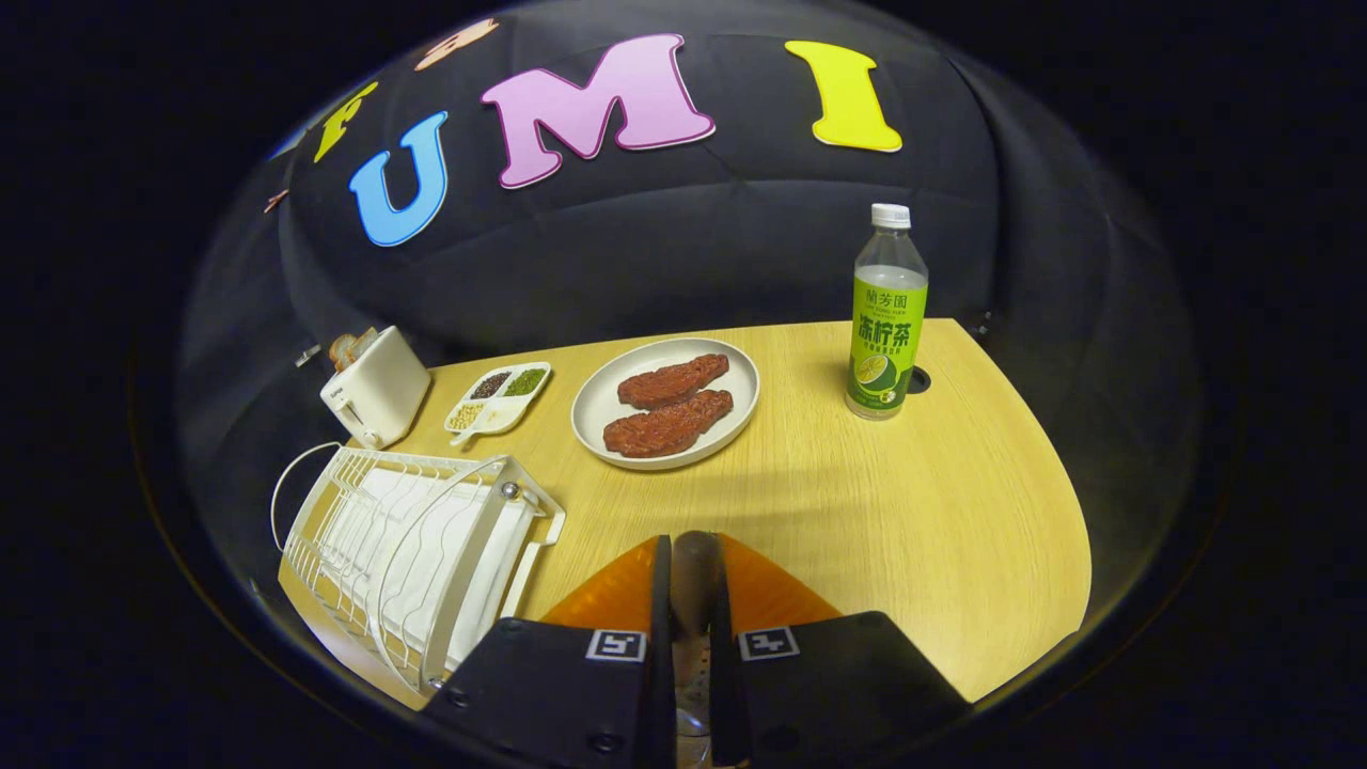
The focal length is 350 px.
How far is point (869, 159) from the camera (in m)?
0.358
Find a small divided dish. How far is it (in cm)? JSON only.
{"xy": [491, 412], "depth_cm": 41.4}
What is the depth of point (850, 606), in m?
0.173
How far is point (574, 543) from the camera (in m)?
0.258
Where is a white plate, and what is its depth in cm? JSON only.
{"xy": [595, 409], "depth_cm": 37.9}
